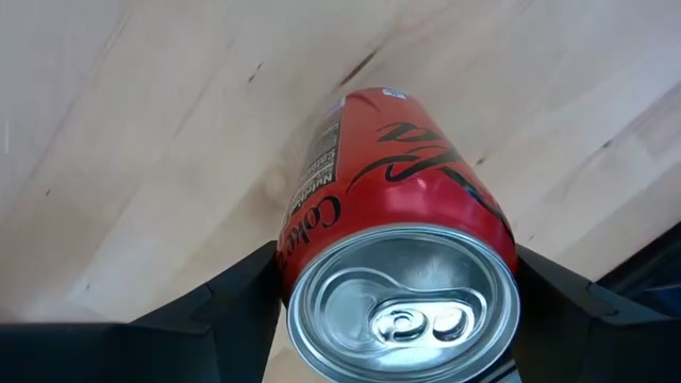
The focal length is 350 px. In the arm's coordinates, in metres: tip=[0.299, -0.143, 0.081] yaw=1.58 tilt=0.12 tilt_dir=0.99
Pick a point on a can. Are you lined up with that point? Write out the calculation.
Can: pixel (398, 259)
Going straight down, the gripper lands at: (375, 255)
Offset right in the image ~ -0.002 m
Offset up in the image ~ 0.020 m
Image right, in the arm's axes = (cos(yaw), sin(yaw)) = (cos(1.58), sin(1.58)) = (-0.009, 1.000)
Image up, in the arm's axes = (-sin(yaw), cos(yaw)) = (-1.000, -0.009)
Move = offset right * image right + offset up * image up = -0.002 * (-0.009, 1.000) + 0.020 * (-1.000, -0.009) = (-0.020, -0.002) m
New position = tip + move = (0.299, -0.143) + (-0.020, -0.002) = (0.279, -0.145) m
Distance to move = sqrt((-0.020)**2 + (-0.002)**2) = 0.02010 m
Lined up (within 0.02 m)? 0.02010 >= 0.02, so no
